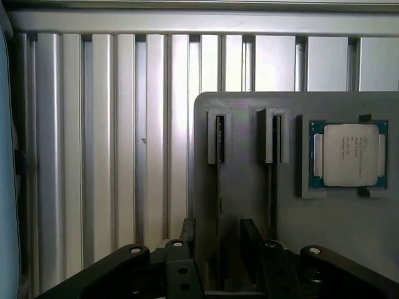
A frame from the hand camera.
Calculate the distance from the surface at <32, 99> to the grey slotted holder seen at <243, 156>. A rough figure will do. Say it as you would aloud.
Sixteen centimetres

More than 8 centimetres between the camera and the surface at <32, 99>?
Yes

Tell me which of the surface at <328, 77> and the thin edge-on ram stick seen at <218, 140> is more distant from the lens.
The surface at <328, 77>

